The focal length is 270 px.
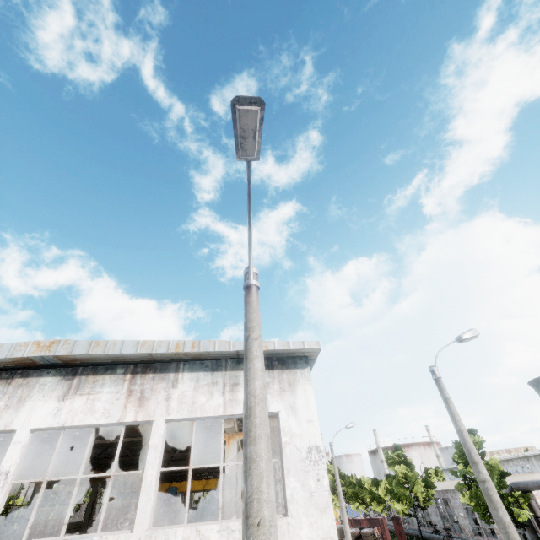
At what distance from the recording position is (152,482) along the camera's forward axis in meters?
7.75

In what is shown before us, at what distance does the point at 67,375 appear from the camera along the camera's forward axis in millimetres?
9516

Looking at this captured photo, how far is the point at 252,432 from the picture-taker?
3127 millimetres

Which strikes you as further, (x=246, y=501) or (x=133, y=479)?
(x=133, y=479)

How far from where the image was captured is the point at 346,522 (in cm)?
1930

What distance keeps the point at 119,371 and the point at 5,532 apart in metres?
19.6

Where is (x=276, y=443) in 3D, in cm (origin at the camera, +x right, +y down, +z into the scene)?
(47, 1274, 1984)

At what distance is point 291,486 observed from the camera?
7.84 meters

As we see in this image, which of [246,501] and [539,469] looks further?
[539,469]

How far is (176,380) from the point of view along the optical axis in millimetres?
9570

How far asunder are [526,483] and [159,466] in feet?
88.6

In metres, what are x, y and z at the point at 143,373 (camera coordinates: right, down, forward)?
(-4.55, 3.71, 9.68)

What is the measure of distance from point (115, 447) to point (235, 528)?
70.3 feet

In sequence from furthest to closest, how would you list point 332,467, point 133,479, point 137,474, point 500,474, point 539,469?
point 332,467
point 539,469
point 137,474
point 133,479
point 500,474

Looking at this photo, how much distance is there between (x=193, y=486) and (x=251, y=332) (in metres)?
27.2

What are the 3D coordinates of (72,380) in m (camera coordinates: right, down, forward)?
(-6.87, 3.84, 9.41)

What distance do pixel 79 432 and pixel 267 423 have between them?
54.7 feet

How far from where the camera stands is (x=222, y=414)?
895cm

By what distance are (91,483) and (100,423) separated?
91.7 ft

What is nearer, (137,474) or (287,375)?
(287,375)

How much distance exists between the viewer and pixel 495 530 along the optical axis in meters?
26.2

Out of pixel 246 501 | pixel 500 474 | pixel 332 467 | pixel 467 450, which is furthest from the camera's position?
pixel 332 467

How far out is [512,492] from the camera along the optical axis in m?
20.8
